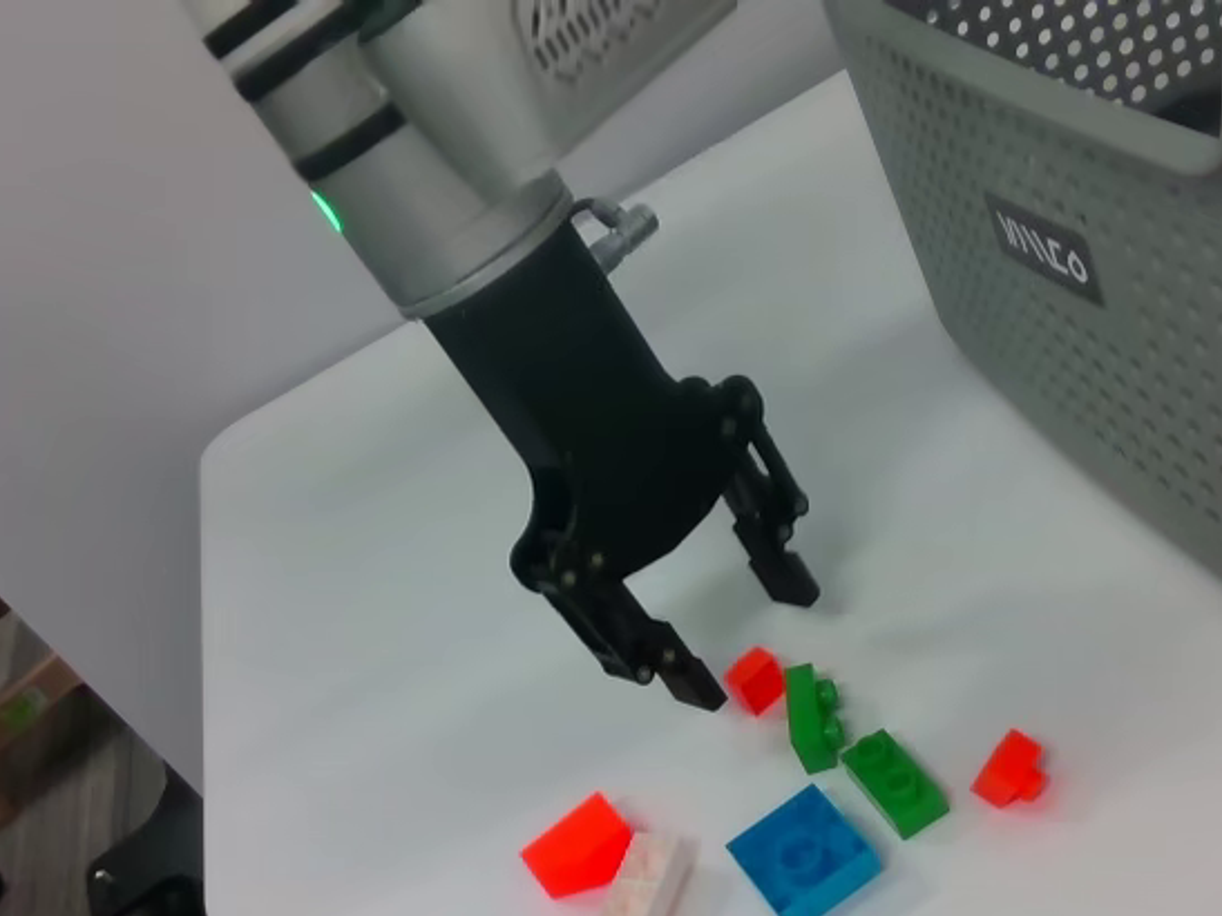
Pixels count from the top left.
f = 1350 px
How wide is the blue block at x=805, y=859, so I know how far to open the claw?
=> 3.0 centimeters
Give your best guess for how wide the small red block at x=577, y=854 is.
=> 3.1 centimeters
Let me check the distance from the blue block at x=805, y=859 to the small red block at x=577, y=854.
=> 7.2 centimeters
